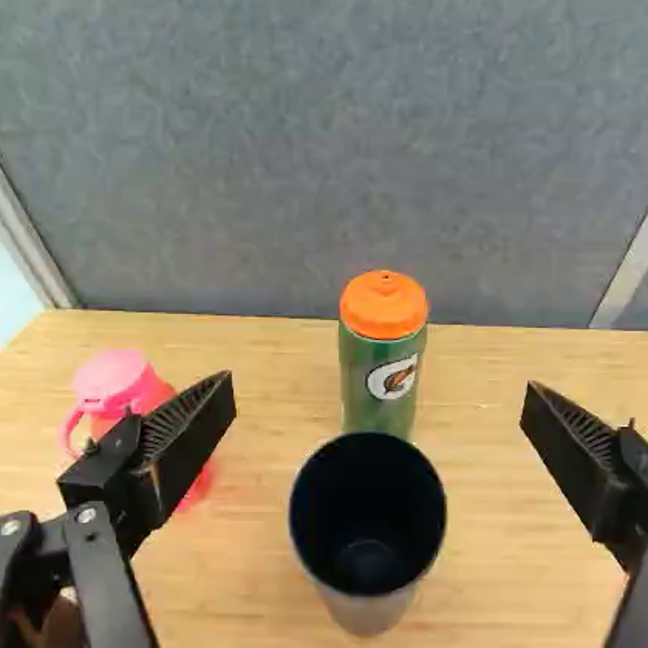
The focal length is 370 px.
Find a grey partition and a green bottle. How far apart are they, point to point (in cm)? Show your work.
Grey partition: at (334, 119), depth ≈ 41.0 cm
Green bottle: at (365, 365), depth ≈ 29.4 cm
Difference in the image plane ≈ 25.7 cm
Depth difference = 41.0 − 29.4 = 11.6 cm
Total distance = √(difference in the image plane² + depth difference²) = √(25.7² + 11.6²) = 28.2 cm
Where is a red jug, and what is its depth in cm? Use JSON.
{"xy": [112, 385], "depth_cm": 25.5}
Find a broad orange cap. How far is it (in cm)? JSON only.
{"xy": [384, 305], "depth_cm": 27.6}
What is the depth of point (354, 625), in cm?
24.7
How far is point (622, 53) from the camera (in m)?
0.366
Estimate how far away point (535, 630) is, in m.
0.292
